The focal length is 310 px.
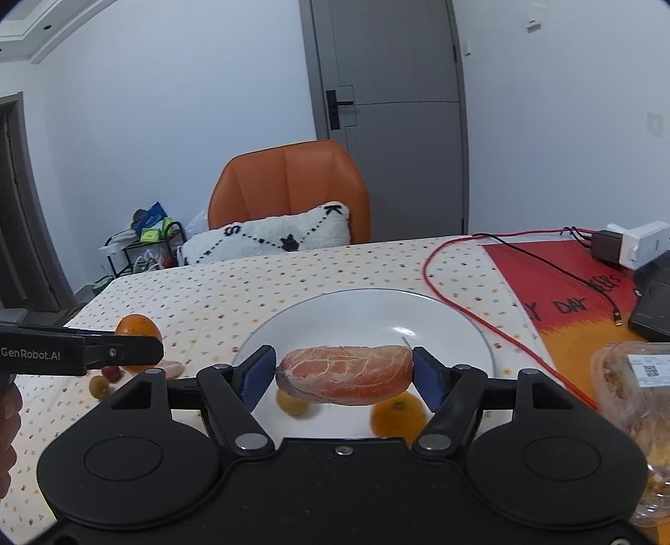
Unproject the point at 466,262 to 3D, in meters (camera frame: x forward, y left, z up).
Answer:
(0.422, -0.175, 0.020)

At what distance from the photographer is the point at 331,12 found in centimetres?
129.4

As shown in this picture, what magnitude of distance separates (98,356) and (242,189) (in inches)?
33.54

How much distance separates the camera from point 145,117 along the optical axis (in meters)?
1.567

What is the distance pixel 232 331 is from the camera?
346 mm

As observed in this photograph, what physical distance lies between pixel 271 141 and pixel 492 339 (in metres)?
1.749

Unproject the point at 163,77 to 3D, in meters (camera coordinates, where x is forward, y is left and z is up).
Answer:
(1.450, 1.154, 1.274)

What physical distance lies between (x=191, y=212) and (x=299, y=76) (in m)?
1.116

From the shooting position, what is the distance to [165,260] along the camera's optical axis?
5.909 feet

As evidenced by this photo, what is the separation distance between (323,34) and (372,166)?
863mm

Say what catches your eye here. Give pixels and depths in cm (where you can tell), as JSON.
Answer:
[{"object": "white plate", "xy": [377, 310], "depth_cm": 30.7}, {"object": "small yellow fruit", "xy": [291, 402]}, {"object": "peeled pink grapefruit segment", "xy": [345, 374], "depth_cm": 11.5}, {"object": "red cable", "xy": [461, 309]}, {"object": "clear plastic container", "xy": [628, 419]}, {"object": "charger", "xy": [628, 244]}]

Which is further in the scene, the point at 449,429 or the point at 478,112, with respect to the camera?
the point at 478,112

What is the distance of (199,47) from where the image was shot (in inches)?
54.16

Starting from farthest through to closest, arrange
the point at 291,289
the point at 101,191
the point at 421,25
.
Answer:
the point at 101,191 → the point at 421,25 → the point at 291,289

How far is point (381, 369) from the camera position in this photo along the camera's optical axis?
11.6 centimetres

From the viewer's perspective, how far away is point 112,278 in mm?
1859

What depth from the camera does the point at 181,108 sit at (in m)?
1.564

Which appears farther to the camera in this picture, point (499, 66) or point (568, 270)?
point (499, 66)
